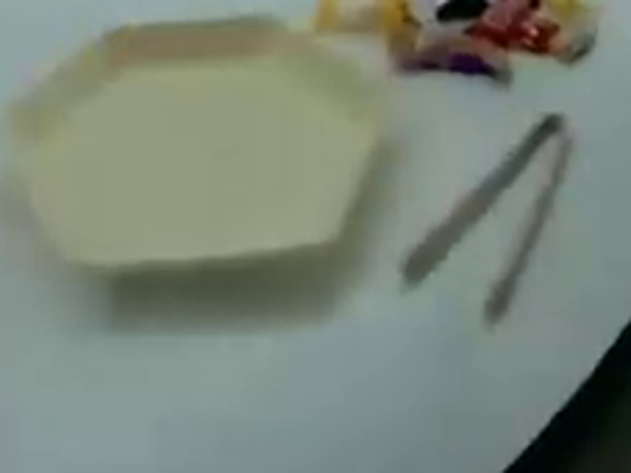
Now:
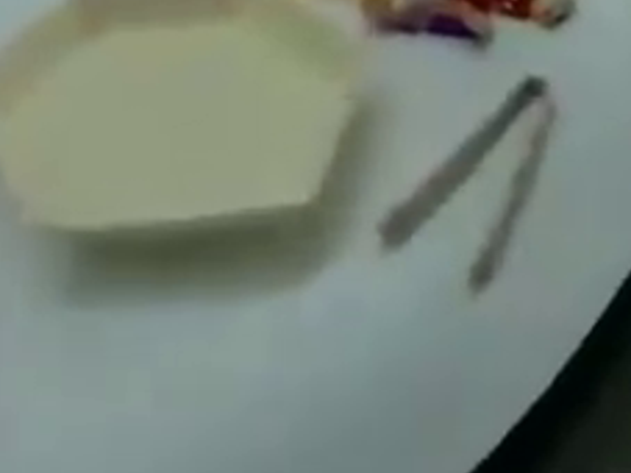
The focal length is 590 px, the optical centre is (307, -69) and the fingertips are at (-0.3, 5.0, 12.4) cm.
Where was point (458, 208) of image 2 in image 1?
[476, 243]
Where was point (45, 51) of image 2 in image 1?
[74, 90]
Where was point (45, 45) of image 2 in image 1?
[73, 84]
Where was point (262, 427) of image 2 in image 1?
[281, 449]
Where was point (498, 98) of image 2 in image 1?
[517, 135]
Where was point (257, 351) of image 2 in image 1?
[276, 381]
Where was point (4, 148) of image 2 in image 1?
[34, 187]
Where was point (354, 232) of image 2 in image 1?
[375, 267]
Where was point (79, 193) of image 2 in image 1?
[108, 231]
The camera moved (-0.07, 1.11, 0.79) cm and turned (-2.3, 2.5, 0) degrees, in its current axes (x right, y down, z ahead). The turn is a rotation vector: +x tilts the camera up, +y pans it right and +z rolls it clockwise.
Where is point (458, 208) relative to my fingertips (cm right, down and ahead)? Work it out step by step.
Match in image 1: (476, 243)
Lens distortion: too large to triangulate
Estimated depth ~ 25.1 cm
Right of the camera ~ 7.2 cm
Down from the camera ~ 13.1 cm
From the fingertips = (right, down, depth) - fingertips = (7.2, 13.1, 25.1) - (-0.3, 5.0, 12.4) = (7.5, 8.1, 12.7) cm
Between the fingers? no
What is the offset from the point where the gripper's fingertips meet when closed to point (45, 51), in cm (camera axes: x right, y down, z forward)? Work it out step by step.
Match in image 1: (74, 90)
Lens distortion: too large to triangulate
Estimated depth ~ 32.8 cm
Right of the camera ~ -15.9 cm
Down from the camera ~ 7.3 cm
From the fingertips = (right, down, depth) - fingertips = (-15.9, 7.3, 32.8) - (-0.3, 5.0, 12.4) = (-15.6, 2.3, 20.4) cm
Between the fingers? no
